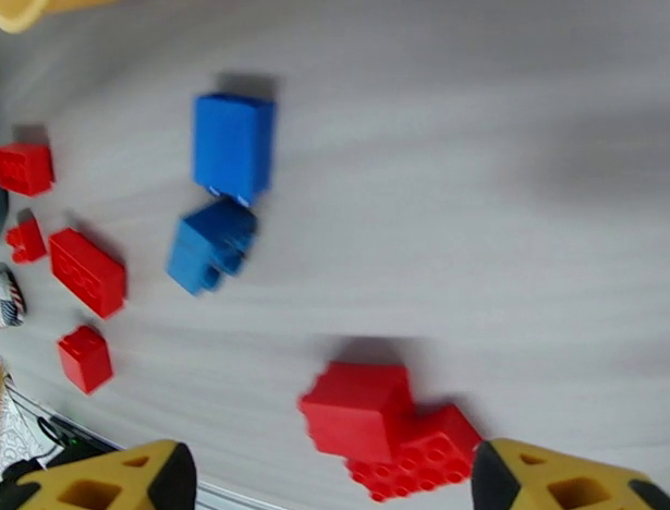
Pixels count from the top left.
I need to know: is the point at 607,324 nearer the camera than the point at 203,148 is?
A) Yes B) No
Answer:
A
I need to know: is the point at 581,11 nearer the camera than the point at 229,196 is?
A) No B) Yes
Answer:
B
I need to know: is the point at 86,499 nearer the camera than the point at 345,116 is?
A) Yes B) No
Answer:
A
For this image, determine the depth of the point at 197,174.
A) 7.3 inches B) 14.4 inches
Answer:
A
